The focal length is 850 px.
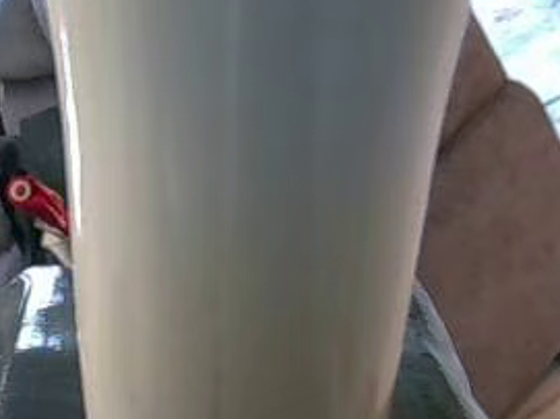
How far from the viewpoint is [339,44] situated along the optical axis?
0.194ft

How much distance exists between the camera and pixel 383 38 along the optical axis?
61 millimetres

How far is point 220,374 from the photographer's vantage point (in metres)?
0.056

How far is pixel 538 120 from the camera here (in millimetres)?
996

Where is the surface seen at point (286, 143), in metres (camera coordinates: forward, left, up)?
(0.061, 0.000, 0.005)

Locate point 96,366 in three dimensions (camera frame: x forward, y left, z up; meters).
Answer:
(0.055, 0.012, -0.011)

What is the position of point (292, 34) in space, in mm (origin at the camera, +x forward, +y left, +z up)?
(58, -1, 12)

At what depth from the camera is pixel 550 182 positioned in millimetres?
1019

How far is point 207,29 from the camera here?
2.25 inches

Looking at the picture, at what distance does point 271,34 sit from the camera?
5.7 cm

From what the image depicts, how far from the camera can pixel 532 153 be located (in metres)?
0.995

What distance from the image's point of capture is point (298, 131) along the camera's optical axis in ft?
0.198
